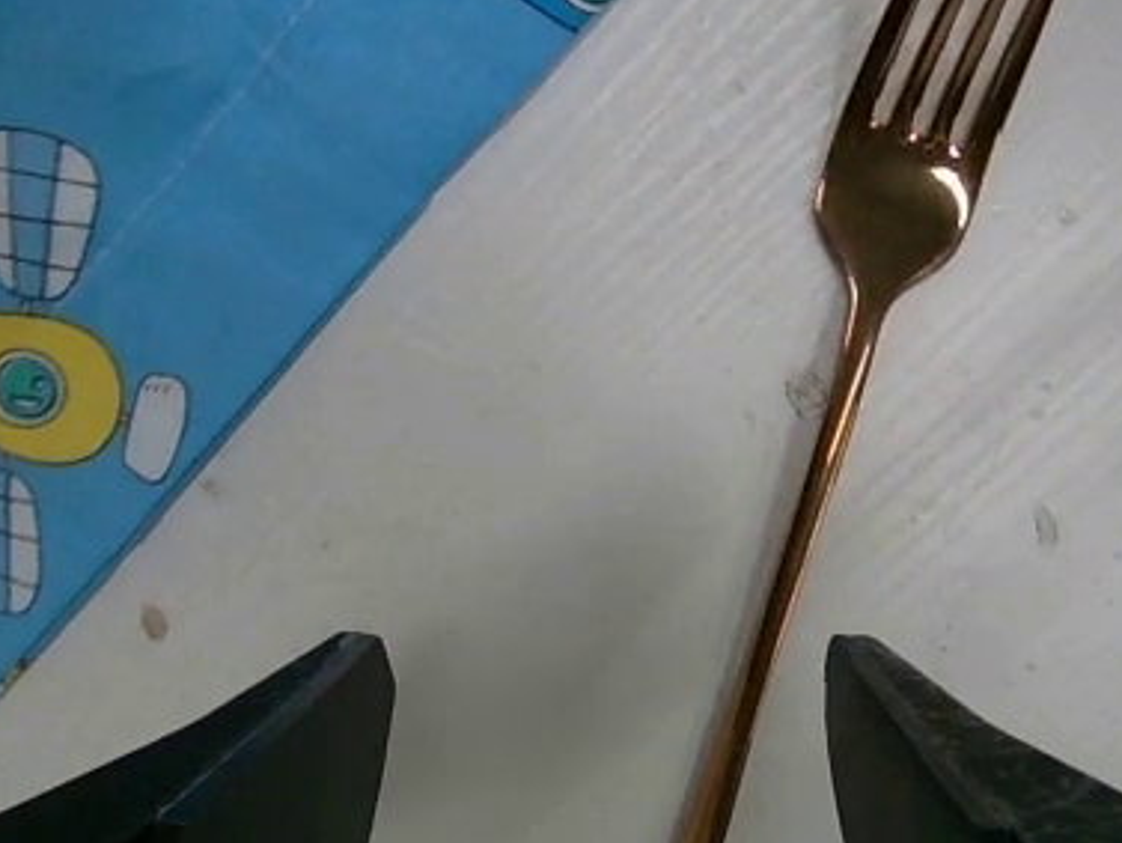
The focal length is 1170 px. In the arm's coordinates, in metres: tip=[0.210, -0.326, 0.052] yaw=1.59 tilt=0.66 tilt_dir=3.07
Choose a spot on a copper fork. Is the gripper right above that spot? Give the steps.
Copper fork: pixel (906, 165)
Spot straight below the gripper: (593, 581)
Offset right in the image: about 0.046 m
Offset up in the image: about 0.063 m
Image right, in the arm's axes = (cos(yaw), sin(yaw)) = (cos(1.59), sin(1.59)) = (-0.019, 1.000)
Image up, in the arm's axes = (-sin(yaw), cos(yaw)) = (-1.000, -0.019)
Move = offset right * image right + offset up * image up = 0.046 * (-0.019, 1.000) + 0.063 * (-1.000, -0.019) = (-0.064, 0.045) m
New position = tip + move = (0.210, -0.326) + (-0.064, 0.045) = (0.146, -0.281) m
Distance to move = sqrt((-0.064)^2 + 0.045^2) = 0.078 m
Lined up (within 0.02 m)? 0.078 >= 0.02, so no
